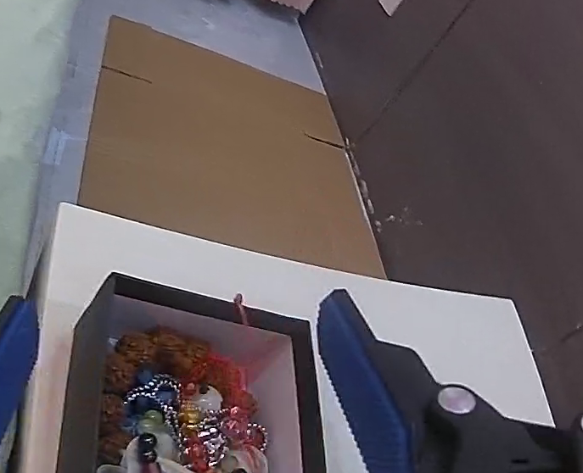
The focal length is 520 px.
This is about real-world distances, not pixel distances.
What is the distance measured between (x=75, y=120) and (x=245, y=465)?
2.909 feet

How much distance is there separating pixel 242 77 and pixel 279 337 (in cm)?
119.3

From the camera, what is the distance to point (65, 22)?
0.415 m

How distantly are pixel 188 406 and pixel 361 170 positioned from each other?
1.172 m

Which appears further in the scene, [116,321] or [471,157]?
[471,157]

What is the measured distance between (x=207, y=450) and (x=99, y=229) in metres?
0.147

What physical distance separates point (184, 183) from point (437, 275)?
554 mm

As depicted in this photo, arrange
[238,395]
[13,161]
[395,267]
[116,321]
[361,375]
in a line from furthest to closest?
[395,267]
[13,161]
[238,395]
[116,321]
[361,375]

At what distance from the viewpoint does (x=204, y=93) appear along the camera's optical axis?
1.219 m

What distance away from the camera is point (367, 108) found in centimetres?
136.9

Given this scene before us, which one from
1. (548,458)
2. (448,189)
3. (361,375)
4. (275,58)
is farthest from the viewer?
(275,58)

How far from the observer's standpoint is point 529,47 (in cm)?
93.9

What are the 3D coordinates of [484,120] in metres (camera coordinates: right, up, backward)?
(0.412, 0.225, -1.027)

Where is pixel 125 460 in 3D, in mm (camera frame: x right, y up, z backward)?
(-63, -94, -192)

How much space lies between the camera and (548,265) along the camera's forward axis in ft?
2.764

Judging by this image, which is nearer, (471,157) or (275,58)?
(471,157)

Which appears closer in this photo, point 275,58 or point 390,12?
point 390,12

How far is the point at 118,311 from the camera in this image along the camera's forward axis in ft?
0.736

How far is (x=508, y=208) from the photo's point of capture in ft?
3.092

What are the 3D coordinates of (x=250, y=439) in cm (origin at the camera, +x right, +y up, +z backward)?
(-1.6, -9.8, -23.8)

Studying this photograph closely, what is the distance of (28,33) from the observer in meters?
0.363

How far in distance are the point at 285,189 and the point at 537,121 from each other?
1.859 feet

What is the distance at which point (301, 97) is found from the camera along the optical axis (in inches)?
57.24
